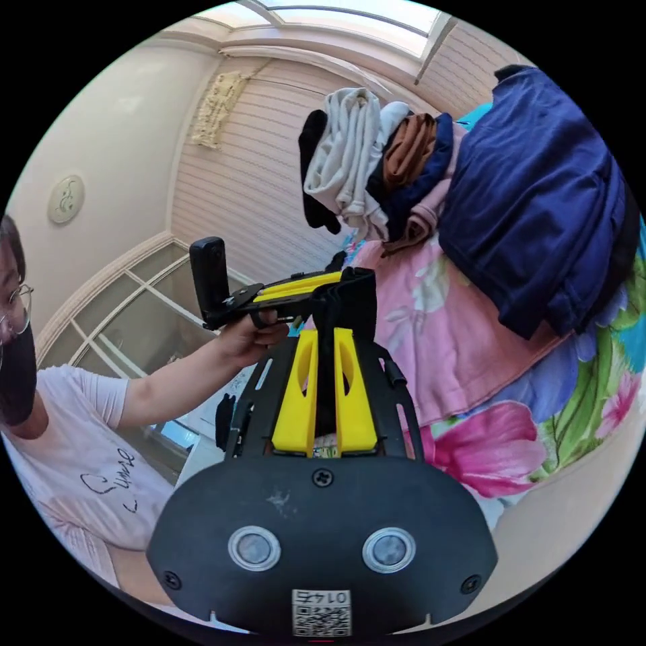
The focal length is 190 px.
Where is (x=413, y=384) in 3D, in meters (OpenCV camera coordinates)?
(0.117, 0.071, 0.221)

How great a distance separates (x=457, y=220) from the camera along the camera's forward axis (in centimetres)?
18.0

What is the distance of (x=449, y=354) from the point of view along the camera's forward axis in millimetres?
188

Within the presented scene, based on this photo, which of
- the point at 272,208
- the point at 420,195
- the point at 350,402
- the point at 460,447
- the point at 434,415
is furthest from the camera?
the point at 272,208

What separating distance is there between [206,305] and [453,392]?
299mm

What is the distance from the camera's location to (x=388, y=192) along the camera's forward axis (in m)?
0.303

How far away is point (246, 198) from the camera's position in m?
1.944

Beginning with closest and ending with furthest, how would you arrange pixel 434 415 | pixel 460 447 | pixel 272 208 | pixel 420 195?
1. pixel 460 447
2. pixel 434 415
3. pixel 420 195
4. pixel 272 208

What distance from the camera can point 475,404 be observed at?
0.137 metres

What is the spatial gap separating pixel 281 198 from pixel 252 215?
468mm

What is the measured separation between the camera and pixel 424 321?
0.255 metres

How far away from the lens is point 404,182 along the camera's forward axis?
0.281 m

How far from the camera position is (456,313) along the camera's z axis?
0.198 meters

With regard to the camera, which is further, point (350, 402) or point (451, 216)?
point (451, 216)

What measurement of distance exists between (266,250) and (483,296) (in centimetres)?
260.6

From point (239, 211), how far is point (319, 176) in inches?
95.50

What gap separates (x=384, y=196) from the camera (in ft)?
1.026

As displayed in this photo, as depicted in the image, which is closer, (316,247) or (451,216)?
(451,216)

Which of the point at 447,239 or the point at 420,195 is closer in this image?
the point at 447,239

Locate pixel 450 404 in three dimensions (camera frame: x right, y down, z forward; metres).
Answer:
(0.132, 0.077, 0.160)

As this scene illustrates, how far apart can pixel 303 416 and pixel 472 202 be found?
10.45 inches

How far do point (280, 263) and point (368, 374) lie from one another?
8.513 feet

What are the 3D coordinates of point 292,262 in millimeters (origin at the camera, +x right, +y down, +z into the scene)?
(-412, -885, 2390)
